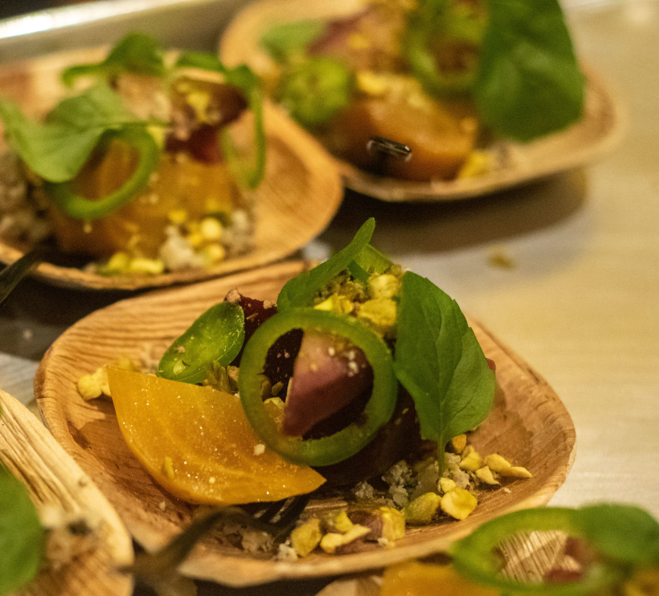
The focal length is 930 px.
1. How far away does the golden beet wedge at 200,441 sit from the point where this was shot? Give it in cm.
approx. 19.5 cm
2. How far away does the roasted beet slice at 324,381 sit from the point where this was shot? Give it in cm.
approx. 18.5 cm
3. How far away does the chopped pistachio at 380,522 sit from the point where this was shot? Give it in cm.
approx. 18.8 cm
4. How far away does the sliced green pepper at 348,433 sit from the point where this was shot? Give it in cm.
approx. 19.1 cm
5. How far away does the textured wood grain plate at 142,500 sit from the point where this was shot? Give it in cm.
approx. 18.9 cm
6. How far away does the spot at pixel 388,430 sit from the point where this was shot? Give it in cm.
approx. 19.4 cm
